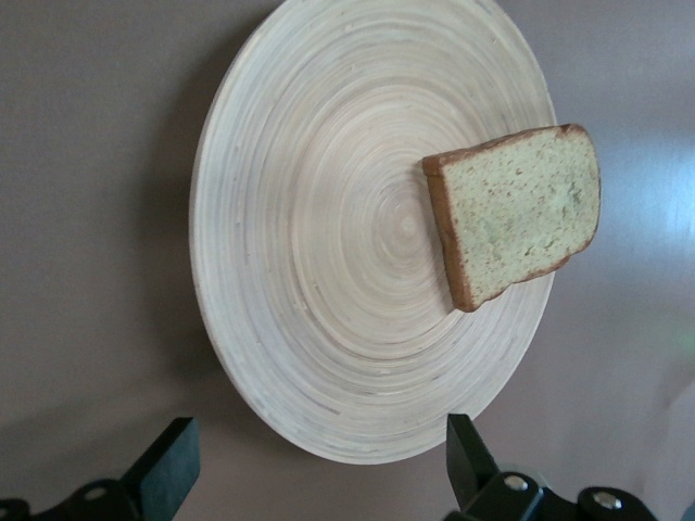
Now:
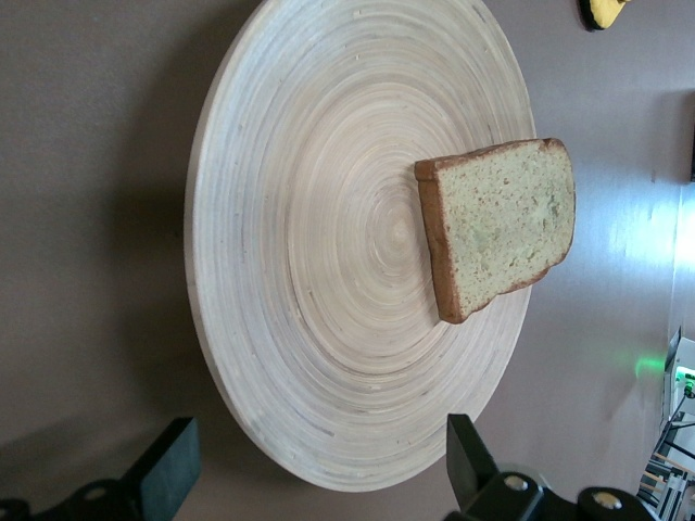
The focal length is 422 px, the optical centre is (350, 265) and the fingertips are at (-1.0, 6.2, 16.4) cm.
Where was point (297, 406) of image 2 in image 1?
[303, 387]
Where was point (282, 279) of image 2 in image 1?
[287, 276]
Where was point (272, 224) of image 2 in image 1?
[274, 228]
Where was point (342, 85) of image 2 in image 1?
[340, 94]
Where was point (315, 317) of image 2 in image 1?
[322, 308]
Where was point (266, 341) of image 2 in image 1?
[271, 331]
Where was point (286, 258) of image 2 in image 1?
[290, 257]
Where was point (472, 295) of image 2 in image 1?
[485, 285]
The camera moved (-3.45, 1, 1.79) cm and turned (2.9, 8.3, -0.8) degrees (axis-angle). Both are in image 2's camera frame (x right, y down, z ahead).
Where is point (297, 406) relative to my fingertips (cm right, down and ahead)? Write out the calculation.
Same point in image 1: (303, 387)
Lens distortion: small
With the camera's turn undone = (303, 387) rotated by (-2.9, -8.3, 0.8) degrees = (236, 413)
Parallax in x = 236 - 297 = -61 px
Pixels from centre = 236 - 350 = -114 px
Depth = (focal length * move right - pixels from centre * move ahead) / parallax = (422 * (-3.45) - (-114) * 1.79) / (-61) = (-1455.9 - (-204.06)) / (-61) = -1251.84 / (-61) = 20.5 cm
Right of the camera = (x - centre x) * depth / focal length = (297 - 350) * 20.5 / 422 = -2.6 cm
Down from the camera = (y - centre y) * depth / focal length = (406 - 265) * 20.5 / 422 = 6.8 cm
From the fingertips = (right, down, depth) - fingertips = (-2.6, 6.8, 20.5) - (-1.0, 6.2, 16.4) = (-1.6, 0.6, 4.1) cm
Between the fingers? no
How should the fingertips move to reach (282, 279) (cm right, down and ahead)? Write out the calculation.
Same point in image 1: (287, 276)
Lens distortion: small
With the camera's turn undone = (287, 276) rotated by (-2.9, -8.3, 0.8) degrees = (222, 297)
Parallax in x = 222 - 282 = -60 px
Pixels from centre = 222 - 350 = -128 px
Depth = (focal length * move right - pixels from centre * move ahead) / parallax = (422 * (-3.45) - (-128) * 1.79) / (-60) = (-1455.9 - (-229.12)) / (-60) = -1226.78 / (-60) = 20.4 cm
Right of the camera = (x - centre x) * depth / focal length = (282 - 350) * 20.4 / 422 = -3.3 cm
Down from the camera = (y - centre y) * depth / focal length = (279 - 265) * 20.4 / 422 = 0.7 cm
From the fingertips = (right, down, depth) - fingertips = (-3.3, 0.7, 20.4) - (-1.0, 6.2, 16.4) = (-2.3, -5.5, 4.0) cm
Between the fingers? no
